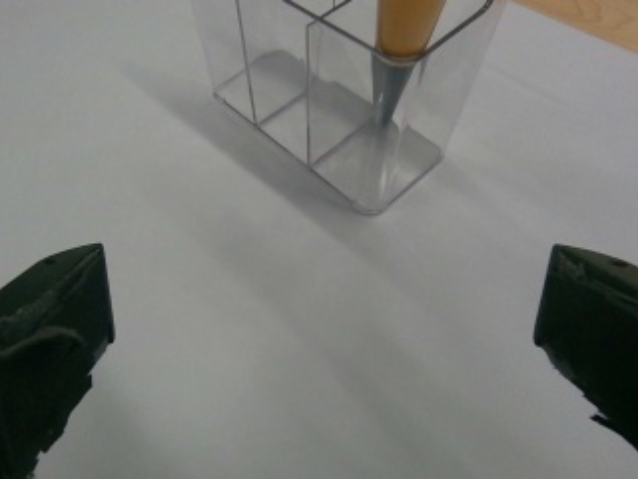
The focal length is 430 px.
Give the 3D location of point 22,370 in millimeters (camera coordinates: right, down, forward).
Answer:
(-43, 19, 58)

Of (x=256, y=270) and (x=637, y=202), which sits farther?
(x=637, y=202)

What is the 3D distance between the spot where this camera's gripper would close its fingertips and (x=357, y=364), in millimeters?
77

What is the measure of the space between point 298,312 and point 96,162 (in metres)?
0.139

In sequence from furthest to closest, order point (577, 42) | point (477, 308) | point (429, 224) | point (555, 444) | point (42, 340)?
1. point (577, 42)
2. point (429, 224)
3. point (477, 308)
4. point (555, 444)
5. point (42, 340)

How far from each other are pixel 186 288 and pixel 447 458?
12.3 centimetres

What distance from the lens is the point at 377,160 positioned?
177 mm

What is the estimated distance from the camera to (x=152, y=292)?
188 mm

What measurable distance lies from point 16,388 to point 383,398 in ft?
0.443

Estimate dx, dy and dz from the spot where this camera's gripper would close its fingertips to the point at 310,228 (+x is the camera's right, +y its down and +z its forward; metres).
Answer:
(-0.003, -0.012, 0.093)

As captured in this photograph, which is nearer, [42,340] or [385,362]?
[42,340]

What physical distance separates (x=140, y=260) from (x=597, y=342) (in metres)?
0.176

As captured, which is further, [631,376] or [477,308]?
[477,308]

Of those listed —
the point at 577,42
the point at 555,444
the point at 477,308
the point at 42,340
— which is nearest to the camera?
the point at 42,340

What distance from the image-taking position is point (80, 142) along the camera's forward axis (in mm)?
232

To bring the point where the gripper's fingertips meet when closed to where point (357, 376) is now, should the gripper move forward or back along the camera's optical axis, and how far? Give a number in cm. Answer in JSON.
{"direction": "forward", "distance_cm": 5.9}

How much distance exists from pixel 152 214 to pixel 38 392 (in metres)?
0.157

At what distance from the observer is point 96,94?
25.1cm

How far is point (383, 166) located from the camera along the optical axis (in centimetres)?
17.9

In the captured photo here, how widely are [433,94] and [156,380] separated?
0.502 ft

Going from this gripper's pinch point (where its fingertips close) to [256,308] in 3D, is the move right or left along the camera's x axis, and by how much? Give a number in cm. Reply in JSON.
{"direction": "left", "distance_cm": 2.6}

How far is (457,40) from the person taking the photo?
14.6 centimetres

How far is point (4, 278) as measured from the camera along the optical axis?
0.190 meters

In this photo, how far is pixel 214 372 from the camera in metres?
0.171

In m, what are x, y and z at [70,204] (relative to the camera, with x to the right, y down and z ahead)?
(-0.127, -0.018, 0.211)

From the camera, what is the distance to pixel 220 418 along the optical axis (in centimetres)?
16.2

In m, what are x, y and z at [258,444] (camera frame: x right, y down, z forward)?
(-0.023, 0.076, 0.158)
